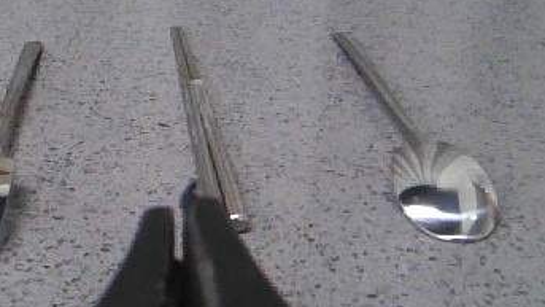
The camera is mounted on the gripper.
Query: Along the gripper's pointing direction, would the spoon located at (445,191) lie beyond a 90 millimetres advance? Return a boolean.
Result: True
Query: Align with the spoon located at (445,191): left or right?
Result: Right
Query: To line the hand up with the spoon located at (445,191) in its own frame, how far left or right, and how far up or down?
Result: Right by 99 millimetres / down by 84 millimetres
